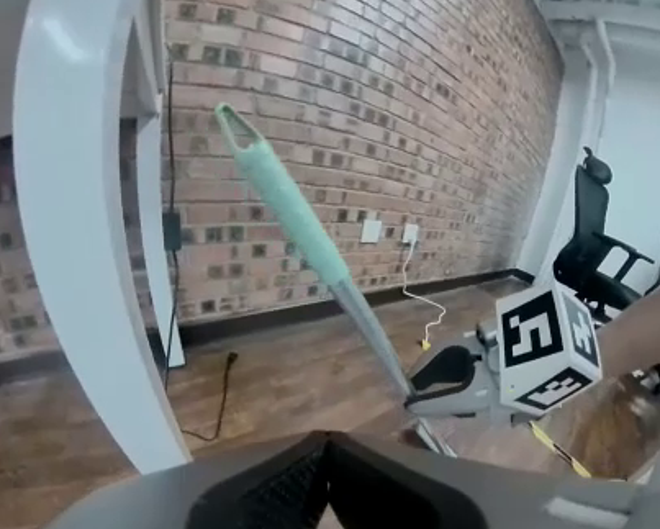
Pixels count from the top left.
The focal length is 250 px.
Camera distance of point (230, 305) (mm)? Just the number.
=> 797
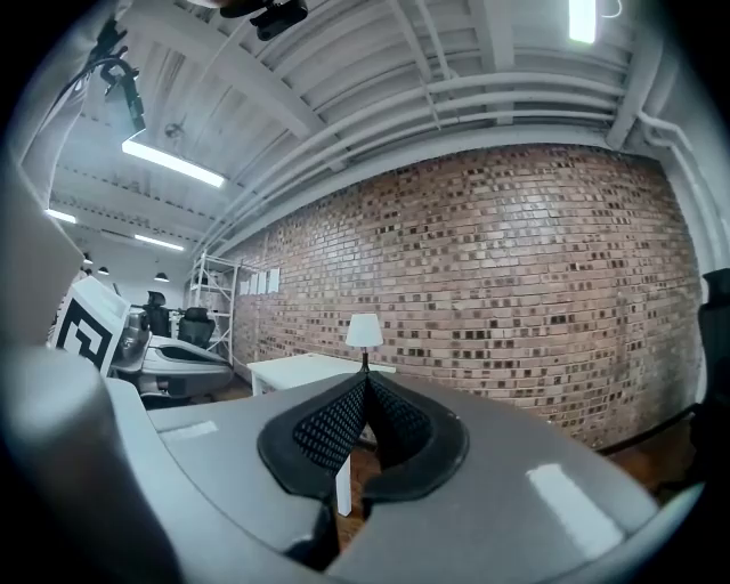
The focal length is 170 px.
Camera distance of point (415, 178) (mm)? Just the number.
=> 1239
